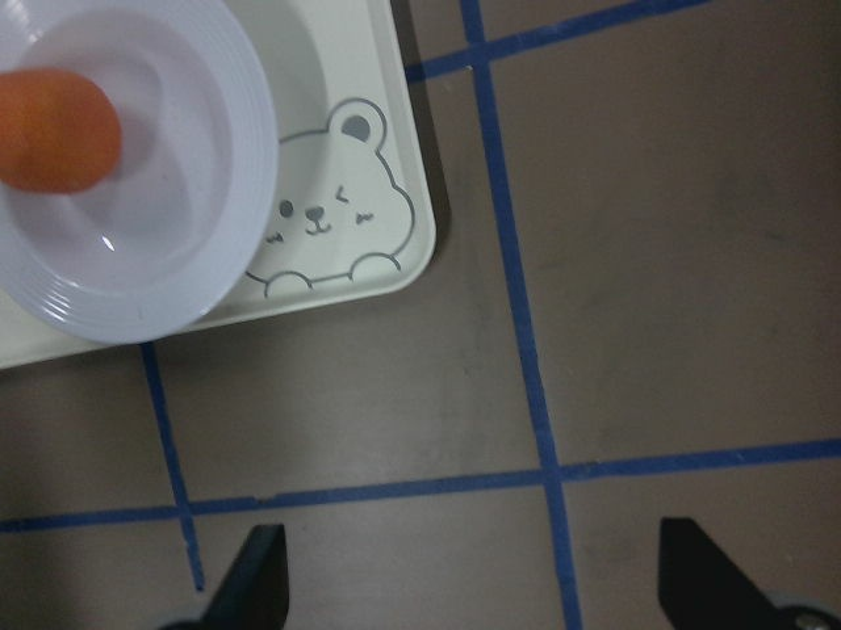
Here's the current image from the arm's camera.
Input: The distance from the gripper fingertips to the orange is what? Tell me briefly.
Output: 0.305 meters in a straight line.
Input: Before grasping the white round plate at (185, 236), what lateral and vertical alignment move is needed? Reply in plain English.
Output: 0.157 meters left and 0.081 meters up in the gripper's own frame.
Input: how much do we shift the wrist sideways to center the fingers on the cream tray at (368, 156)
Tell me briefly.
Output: 0.044 meters left, more or less.
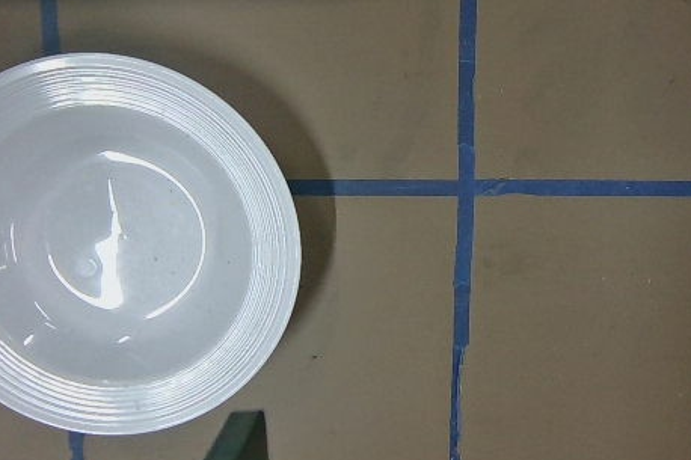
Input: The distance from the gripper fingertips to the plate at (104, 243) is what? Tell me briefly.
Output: 0.332 meters in a straight line.
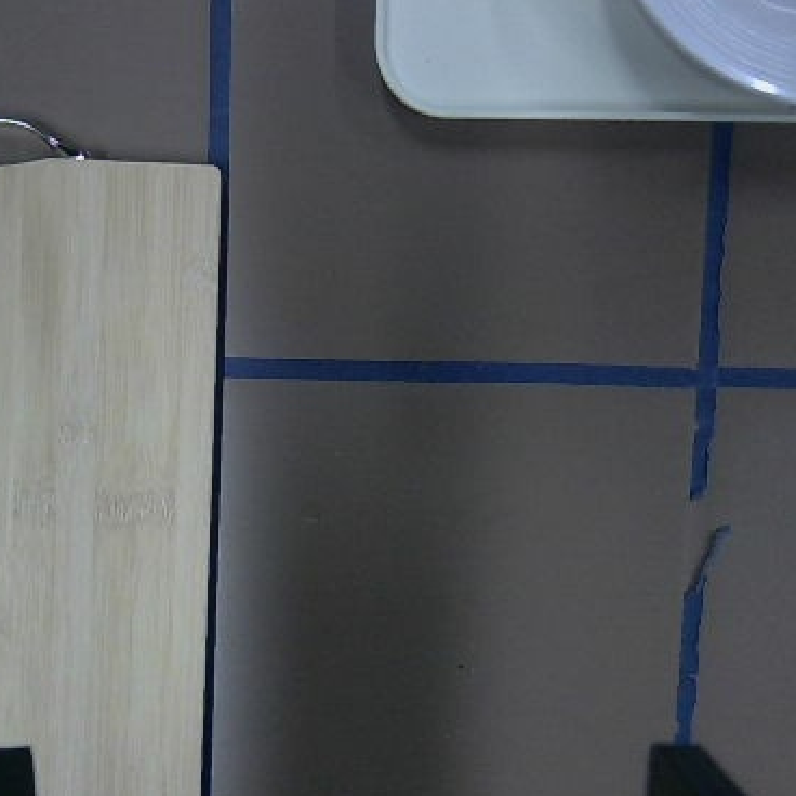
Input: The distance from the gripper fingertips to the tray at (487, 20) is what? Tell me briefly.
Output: 0.404 meters in a straight line.
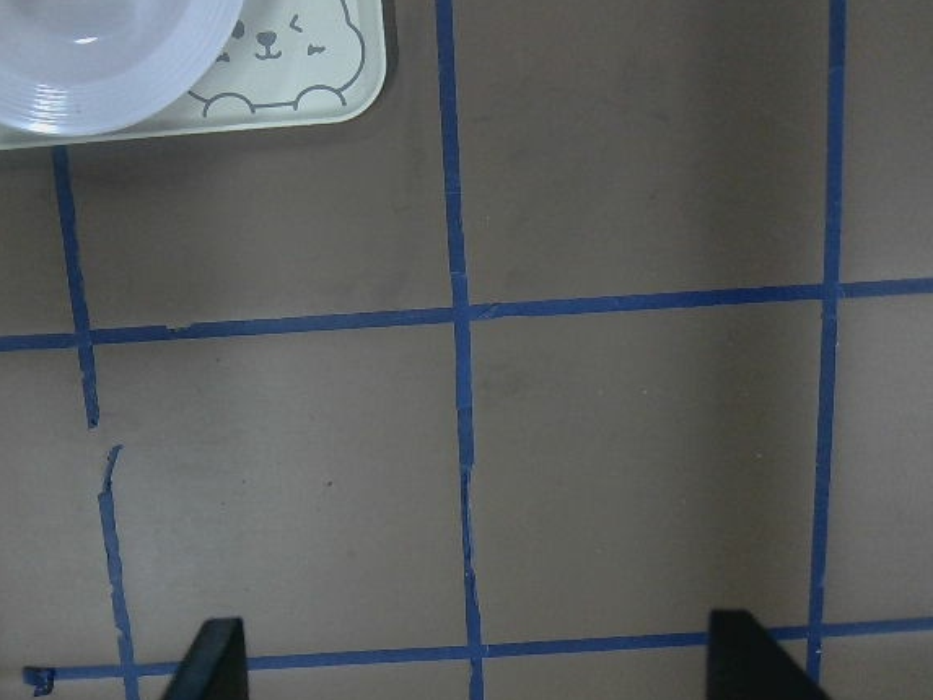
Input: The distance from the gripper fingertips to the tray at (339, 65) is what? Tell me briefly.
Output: 0.381 meters in a straight line.
